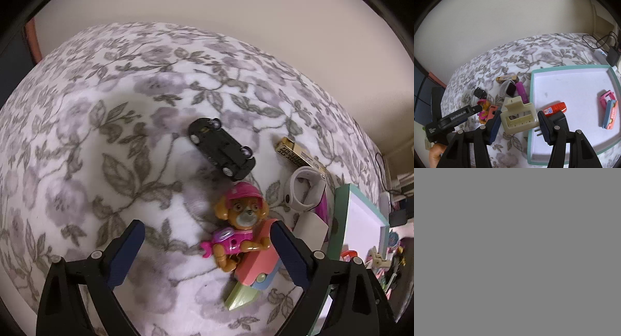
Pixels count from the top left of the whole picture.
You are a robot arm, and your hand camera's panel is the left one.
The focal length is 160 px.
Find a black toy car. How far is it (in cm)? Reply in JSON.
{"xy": [222, 149], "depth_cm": 14.6}
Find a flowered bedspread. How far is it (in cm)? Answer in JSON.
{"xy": [90, 129], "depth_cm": 15.3}
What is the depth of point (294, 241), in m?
0.08
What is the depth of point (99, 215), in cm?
12.9
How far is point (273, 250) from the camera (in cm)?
12.7
